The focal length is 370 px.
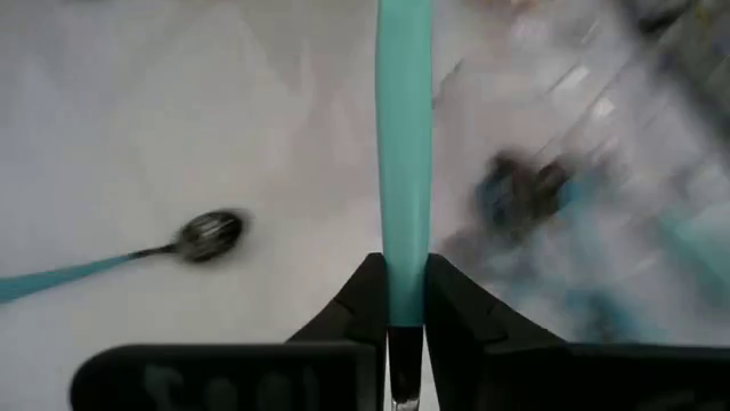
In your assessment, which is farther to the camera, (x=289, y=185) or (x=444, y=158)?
(x=444, y=158)

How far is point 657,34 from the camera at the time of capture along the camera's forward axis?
49.8cm

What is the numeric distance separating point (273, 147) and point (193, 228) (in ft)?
0.304

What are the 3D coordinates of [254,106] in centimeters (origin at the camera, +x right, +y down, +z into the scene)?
(-9.9, -8.8, 32.2)

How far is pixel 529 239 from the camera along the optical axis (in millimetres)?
316

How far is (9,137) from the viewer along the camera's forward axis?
0.860ft

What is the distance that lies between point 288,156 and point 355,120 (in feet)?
0.244

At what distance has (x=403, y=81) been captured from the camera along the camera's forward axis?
0.086 meters

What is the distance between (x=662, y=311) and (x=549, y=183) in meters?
0.146

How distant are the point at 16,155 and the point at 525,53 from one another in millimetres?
503

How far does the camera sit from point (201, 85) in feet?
1.049

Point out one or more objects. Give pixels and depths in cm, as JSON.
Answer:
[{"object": "teal-handled spoon", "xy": [404, 148], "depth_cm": 8.9}]

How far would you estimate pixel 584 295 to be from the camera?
12.02 inches

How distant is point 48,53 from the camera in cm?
30.0

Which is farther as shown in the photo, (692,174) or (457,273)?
(692,174)

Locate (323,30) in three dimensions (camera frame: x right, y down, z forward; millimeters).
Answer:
(-48, -185, 386)

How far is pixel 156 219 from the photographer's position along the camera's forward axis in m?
0.259

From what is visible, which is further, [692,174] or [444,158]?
[692,174]
